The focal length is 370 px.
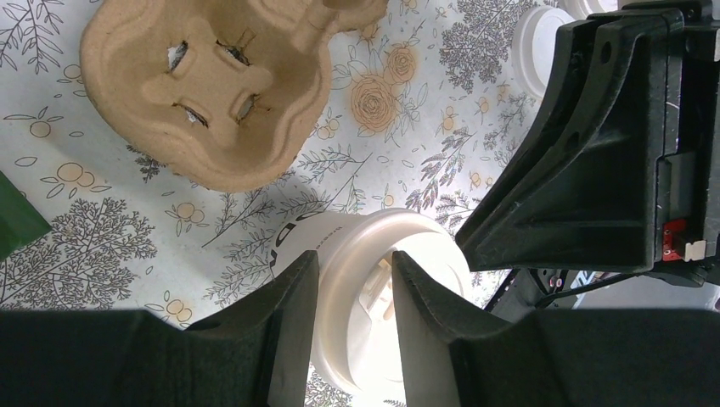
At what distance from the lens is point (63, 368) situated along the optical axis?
31 millimetres

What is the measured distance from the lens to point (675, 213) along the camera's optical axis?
0.144 metres

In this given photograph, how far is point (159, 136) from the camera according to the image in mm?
167

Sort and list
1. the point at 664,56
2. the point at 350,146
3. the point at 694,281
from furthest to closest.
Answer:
1. the point at 694,281
2. the point at 350,146
3. the point at 664,56

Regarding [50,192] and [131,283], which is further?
[131,283]

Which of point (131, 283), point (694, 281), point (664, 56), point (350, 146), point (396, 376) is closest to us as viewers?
point (664, 56)

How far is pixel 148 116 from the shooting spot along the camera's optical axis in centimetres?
17.1

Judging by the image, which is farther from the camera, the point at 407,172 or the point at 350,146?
the point at 407,172

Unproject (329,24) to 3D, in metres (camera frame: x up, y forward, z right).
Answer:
(0.103, 0.204, -0.018)

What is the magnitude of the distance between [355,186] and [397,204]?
0.043 m

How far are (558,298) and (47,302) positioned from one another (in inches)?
17.79

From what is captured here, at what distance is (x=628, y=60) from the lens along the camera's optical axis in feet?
0.390

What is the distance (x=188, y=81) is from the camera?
20.7cm

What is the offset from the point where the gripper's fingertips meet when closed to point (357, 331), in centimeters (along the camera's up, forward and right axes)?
(-3.1, -0.4, 0.1)

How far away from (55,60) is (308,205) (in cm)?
16.0

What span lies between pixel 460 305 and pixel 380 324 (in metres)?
0.075

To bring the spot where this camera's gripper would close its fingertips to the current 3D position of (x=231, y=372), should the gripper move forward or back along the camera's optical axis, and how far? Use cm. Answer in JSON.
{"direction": "back", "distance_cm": 9.7}

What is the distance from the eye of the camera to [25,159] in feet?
0.601

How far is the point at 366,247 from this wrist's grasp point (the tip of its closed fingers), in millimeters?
5

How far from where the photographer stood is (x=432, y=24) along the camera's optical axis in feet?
0.982

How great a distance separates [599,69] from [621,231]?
0.230 feet

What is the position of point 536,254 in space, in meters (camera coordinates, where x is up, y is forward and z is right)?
(-0.023, 0.175, 0.084)

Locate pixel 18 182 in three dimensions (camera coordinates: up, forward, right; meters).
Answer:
(0.012, 0.183, -0.174)

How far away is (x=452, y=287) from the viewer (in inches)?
6.88

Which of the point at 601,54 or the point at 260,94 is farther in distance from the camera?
the point at 260,94

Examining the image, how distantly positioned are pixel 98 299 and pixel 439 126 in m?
0.273

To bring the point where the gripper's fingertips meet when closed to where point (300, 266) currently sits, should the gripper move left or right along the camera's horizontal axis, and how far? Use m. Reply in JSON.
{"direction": "left", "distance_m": 0.018}
